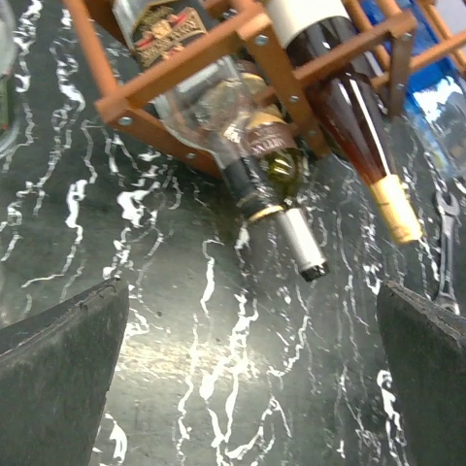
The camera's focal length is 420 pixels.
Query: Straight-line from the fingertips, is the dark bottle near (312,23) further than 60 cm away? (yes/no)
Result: No.
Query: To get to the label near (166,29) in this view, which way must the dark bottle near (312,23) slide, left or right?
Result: Left.
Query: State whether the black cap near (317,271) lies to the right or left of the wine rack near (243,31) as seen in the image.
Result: Right.
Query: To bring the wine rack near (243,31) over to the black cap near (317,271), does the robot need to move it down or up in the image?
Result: Down.
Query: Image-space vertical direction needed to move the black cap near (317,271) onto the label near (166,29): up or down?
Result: Up.
